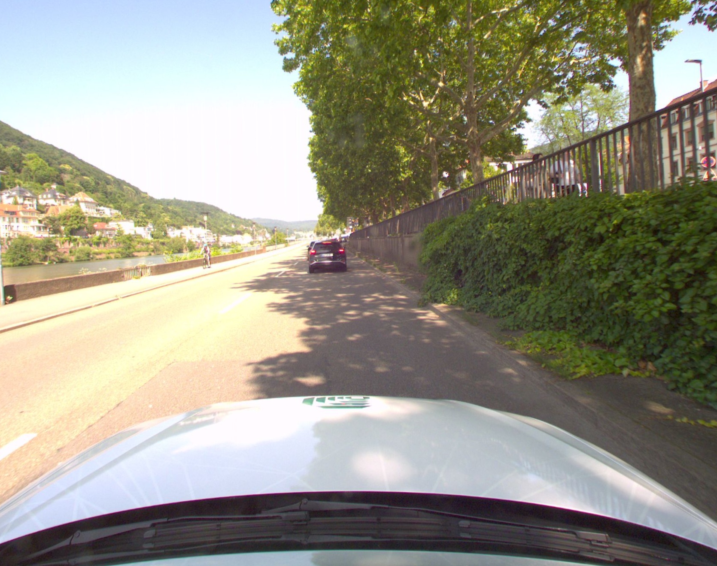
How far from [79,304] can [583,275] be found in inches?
504

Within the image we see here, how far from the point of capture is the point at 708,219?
126 inches

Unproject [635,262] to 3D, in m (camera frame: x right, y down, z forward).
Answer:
(2.50, -0.20, 3.96)

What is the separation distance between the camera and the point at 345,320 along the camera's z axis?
796 centimetres

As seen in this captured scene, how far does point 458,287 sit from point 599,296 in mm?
4827

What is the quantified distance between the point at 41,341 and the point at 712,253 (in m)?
9.30

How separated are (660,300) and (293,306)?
291 inches

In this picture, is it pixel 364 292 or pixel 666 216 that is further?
pixel 364 292

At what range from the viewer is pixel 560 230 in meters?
5.17

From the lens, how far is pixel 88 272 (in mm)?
18007

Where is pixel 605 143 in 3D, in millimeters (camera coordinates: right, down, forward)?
(2980, -1682, 5123)

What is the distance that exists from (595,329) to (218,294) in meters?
10.5

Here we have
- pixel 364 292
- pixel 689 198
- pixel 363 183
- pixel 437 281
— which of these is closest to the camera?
pixel 689 198

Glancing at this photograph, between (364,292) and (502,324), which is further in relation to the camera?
(364,292)

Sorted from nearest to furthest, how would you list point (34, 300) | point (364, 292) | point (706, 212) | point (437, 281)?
point (706, 212) → point (437, 281) → point (364, 292) → point (34, 300)

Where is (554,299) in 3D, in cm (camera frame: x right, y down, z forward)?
(264, 20, 592)

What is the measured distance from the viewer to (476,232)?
8.07 m

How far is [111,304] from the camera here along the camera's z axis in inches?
485

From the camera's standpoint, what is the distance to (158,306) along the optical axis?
11044 mm

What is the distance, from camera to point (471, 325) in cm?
670

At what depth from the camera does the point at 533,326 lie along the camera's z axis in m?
6.04

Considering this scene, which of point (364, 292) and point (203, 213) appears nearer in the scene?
point (364, 292)

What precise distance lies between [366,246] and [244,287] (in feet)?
84.1
